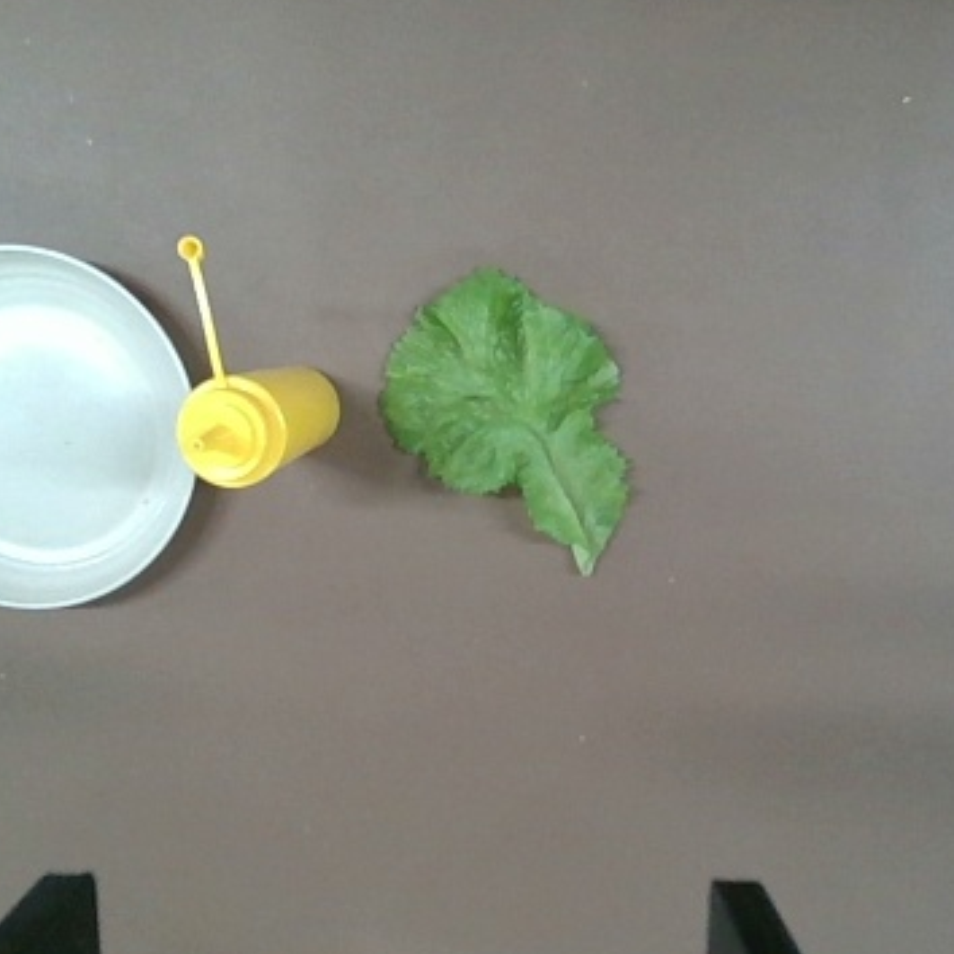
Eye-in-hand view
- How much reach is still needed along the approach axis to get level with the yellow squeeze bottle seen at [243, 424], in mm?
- around 277 millimeters
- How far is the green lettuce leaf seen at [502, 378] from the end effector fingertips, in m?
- around 0.420 meters
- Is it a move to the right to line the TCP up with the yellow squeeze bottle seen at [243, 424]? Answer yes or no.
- no
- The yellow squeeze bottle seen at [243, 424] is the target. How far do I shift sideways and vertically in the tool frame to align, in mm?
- 84 millimeters to the left and 70 millimeters up
